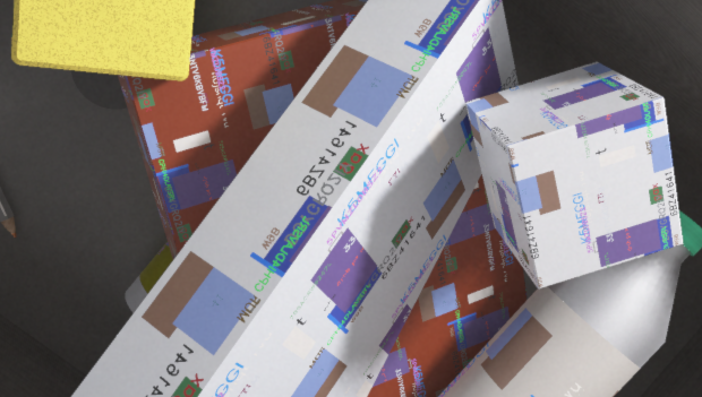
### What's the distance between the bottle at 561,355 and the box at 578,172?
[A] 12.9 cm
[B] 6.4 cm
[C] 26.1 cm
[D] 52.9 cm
[A] 12.9 cm

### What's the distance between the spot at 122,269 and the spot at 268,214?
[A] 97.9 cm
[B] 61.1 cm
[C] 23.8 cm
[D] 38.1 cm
[C] 23.8 cm

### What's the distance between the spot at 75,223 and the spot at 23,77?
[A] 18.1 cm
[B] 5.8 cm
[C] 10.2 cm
[C] 10.2 cm

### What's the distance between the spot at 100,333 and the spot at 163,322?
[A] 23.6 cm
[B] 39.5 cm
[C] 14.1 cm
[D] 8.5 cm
[A] 23.6 cm

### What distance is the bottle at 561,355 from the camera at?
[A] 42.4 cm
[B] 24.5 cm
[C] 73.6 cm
[A] 42.4 cm

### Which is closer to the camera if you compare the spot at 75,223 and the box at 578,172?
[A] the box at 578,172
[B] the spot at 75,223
[A] the box at 578,172

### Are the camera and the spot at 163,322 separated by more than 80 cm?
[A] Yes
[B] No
[B] No

